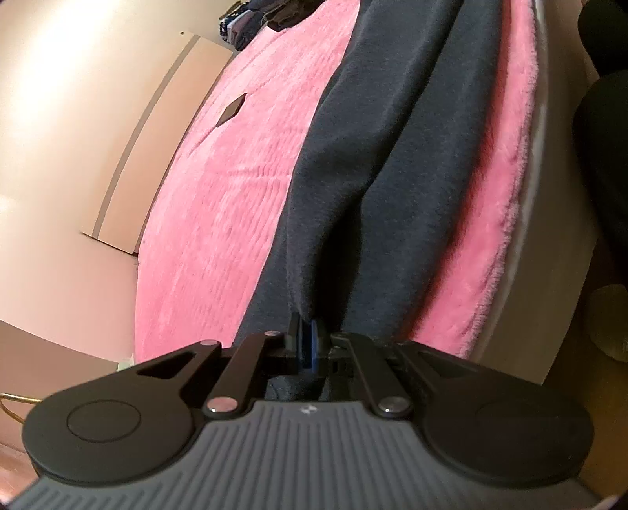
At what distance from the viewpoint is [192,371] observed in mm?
71

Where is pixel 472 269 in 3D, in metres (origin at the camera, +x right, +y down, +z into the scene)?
(0.079, 0.006, 0.128)

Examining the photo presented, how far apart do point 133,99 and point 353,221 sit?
1.954 m

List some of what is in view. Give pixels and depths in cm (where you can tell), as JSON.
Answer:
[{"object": "pink blanket", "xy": [235, 195], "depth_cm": 40.5}, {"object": "dark navy garment", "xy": [376, 165], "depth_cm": 17.0}, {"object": "dark sleeve", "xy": [605, 156]}]

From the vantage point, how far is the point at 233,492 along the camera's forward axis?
36 mm

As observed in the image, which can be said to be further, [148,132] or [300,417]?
[148,132]

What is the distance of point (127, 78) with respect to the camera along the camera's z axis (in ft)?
4.431

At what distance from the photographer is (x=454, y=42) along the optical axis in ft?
0.494

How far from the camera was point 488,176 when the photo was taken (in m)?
0.132

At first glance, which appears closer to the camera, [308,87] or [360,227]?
[360,227]

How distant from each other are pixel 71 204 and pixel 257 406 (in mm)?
1897

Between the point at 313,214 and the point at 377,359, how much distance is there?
0.107 m

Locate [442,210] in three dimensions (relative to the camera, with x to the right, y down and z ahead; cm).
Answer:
(6.7, -2.4, 13.7)

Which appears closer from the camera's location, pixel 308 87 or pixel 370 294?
pixel 370 294

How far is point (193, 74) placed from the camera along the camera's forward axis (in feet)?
4.990

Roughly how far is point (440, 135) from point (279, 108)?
32.9cm

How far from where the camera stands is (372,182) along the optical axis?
16.9cm

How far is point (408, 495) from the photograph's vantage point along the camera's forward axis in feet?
0.116
